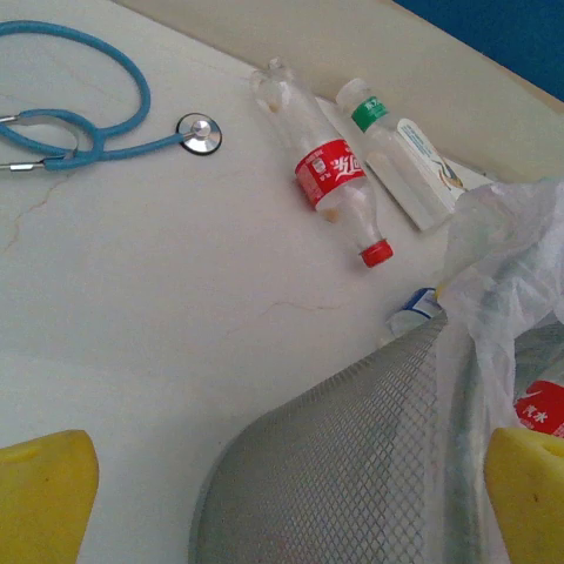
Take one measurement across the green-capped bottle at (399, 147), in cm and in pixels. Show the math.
Physical span ≈ 7.0 cm
Endpoints: (372, 170), (421, 131)
Span in the image = √((421 − 372)² + (170 − 131)²) = 63 px
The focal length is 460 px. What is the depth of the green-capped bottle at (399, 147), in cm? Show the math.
Distance = focal length × physical span / span in the image = 460 × 7.0 / 63 = 51.1 cm
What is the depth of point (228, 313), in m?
0.404
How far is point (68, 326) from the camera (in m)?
0.340
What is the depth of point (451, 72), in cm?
56.9
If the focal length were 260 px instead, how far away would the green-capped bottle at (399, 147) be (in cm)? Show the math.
Distance = focal length × physical span / span in the image = 260 × 7.0 / 63 = 28.9 cm
